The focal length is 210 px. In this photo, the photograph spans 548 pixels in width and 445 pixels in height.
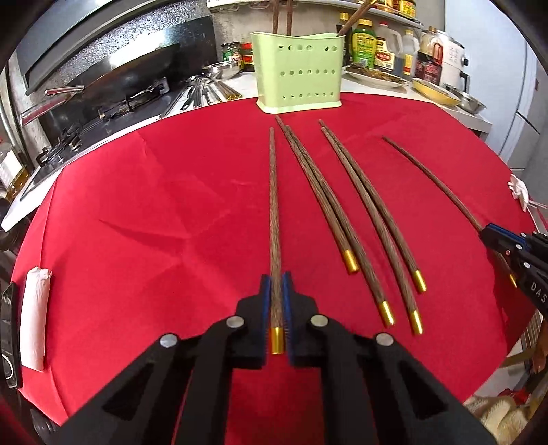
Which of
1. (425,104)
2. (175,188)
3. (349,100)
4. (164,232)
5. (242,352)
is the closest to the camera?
(242,352)

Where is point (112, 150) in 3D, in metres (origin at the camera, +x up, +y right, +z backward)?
(0.151, -0.303, -0.292)

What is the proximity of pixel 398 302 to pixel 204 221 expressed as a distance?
0.159 metres

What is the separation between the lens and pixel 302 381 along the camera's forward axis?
0.312ft

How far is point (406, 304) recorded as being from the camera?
11.4 cm

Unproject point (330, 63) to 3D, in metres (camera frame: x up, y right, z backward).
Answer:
(0.258, 0.088, -0.242)

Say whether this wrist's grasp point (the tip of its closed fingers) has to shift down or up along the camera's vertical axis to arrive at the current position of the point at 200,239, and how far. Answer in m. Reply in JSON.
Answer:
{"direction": "up", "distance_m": 0.028}

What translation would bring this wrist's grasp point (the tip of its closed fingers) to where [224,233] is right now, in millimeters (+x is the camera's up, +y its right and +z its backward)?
(33, -38, -29)

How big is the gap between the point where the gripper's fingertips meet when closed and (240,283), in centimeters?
2.1

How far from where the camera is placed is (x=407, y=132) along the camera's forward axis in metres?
0.254

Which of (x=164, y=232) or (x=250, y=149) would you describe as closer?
(x=164, y=232)

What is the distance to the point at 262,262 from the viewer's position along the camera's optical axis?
143 millimetres

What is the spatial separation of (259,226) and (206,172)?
9.6 centimetres

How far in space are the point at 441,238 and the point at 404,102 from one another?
39.7 cm

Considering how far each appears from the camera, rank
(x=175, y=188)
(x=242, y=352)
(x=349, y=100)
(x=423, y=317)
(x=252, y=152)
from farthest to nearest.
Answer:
(x=349, y=100) > (x=252, y=152) > (x=175, y=188) > (x=423, y=317) > (x=242, y=352)

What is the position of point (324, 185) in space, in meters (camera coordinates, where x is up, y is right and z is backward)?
(0.040, 0.045, -0.180)

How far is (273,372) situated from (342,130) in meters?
0.278

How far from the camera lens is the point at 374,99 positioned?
0.345 m

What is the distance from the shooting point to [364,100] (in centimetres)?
33.4

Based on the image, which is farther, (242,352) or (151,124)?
(151,124)

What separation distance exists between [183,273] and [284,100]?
282 millimetres

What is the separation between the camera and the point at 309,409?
84 mm

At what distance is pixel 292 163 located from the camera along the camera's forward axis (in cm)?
20.7

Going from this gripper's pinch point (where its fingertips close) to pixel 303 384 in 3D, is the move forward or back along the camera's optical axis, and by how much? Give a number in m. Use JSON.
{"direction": "back", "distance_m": 0.037}

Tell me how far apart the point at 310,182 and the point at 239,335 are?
14.9cm

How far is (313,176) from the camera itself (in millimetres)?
190

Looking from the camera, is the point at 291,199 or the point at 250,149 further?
the point at 250,149
